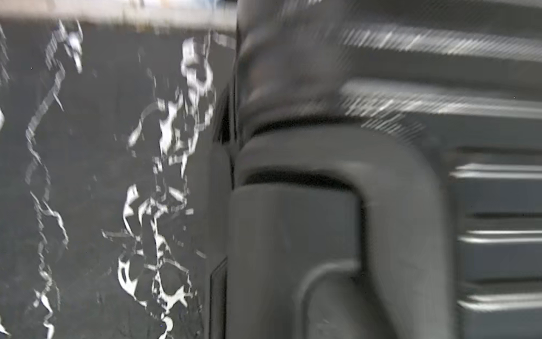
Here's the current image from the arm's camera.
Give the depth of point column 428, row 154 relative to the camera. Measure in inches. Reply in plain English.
It's about 4.2 inches away.
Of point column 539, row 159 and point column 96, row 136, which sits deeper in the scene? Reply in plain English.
It's point column 96, row 136.
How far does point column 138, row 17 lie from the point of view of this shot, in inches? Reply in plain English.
13.7 inches, roughly.
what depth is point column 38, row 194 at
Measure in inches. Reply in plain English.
Close to 12.1 inches.
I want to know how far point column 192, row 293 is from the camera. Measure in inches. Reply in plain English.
About 11.7 inches.
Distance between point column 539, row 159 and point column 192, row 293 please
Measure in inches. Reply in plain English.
Around 10.2 inches.
